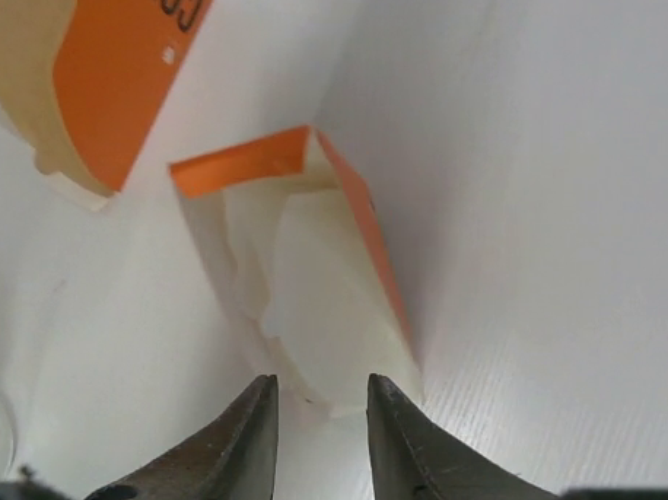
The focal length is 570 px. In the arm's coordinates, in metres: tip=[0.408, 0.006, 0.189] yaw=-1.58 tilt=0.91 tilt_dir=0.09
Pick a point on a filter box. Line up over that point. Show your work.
Filter box: at (305, 252)
Where the gripper would land: (364, 355)
Offset right in the picture ≈ -0.014 m
Offset up in the picture ≈ 0.044 m
Picture right, in the arm's axes = (cos(yaw), sin(yaw)) = (cos(-1.58), sin(-1.58)) = (-0.009, -1.000)
Picture up, in the arm's axes = (-sin(yaw), cos(yaw)) = (1.000, -0.009)
Move = offset right × picture right + offset up × picture up = -0.014 × (-0.009, -1.000) + 0.044 × (1.000, -0.009) = (0.044, 0.014) m
New position = tip + move = (0.408, 0.006) + (0.044, 0.014) = (0.452, 0.020) m
Length of the move = √(0.044² + 0.014²) = 0.046 m
Lined up to begin with (within 0.02 m)? 0.046 ≥ 0.02, so no
